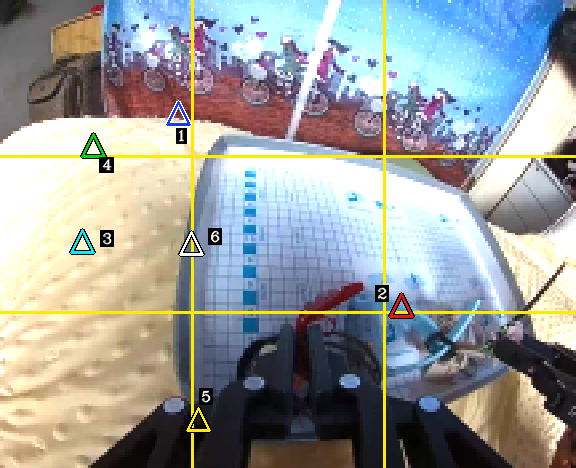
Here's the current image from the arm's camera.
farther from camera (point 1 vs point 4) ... point 1
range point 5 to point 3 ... 15.7 centimeters
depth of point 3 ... 14.2 centimeters
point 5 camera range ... 5.6 centimeters
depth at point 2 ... 14.9 centimeters
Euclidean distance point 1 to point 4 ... 66.9 centimeters
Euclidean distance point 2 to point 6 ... 14.0 centimeters
